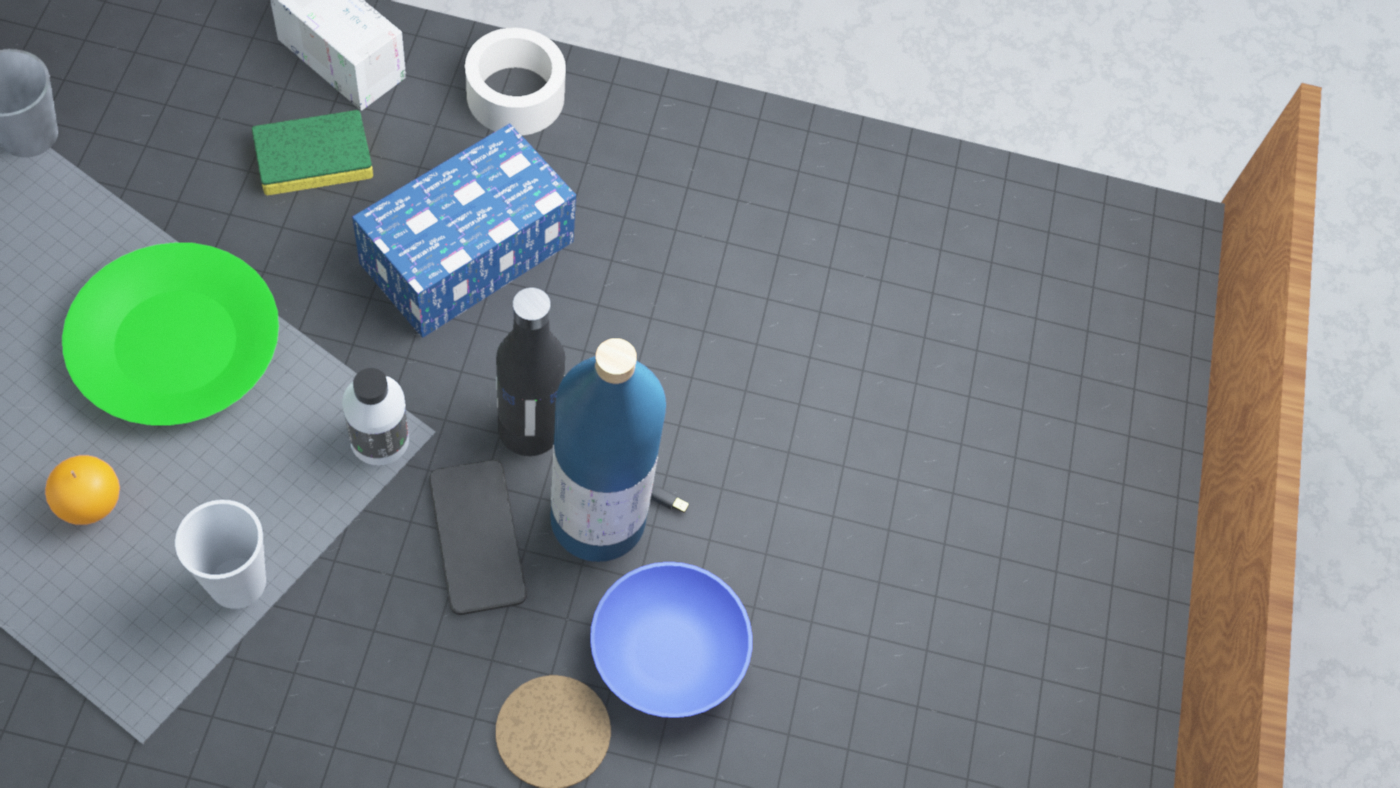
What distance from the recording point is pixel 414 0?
253.2 centimetres

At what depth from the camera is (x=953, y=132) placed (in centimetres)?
251.7

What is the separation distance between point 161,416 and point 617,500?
1.452 ft

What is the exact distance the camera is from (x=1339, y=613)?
7.249ft

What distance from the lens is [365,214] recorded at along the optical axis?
1543 mm

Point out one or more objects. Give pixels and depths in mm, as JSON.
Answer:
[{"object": "box", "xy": [465, 229], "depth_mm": 1546}, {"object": "coaster", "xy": [553, 732], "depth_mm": 1417}]

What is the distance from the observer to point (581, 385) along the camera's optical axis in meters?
1.276

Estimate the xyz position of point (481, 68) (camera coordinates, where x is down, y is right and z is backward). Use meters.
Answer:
(-0.338, -0.227, -1.706)

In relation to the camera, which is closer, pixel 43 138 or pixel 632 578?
pixel 632 578

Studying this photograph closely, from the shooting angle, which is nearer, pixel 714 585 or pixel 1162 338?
pixel 714 585

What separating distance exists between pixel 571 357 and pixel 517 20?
109.8 cm

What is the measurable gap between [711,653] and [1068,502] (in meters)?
0.381

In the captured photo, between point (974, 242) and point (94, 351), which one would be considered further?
point (974, 242)

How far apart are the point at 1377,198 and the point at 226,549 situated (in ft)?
6.166

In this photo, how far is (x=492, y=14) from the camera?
8.314 feet

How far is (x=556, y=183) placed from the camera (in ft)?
5.184

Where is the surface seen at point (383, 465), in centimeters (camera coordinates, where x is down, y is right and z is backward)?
(6.6, -29.2, -151.7)

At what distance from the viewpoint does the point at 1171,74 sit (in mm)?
2613
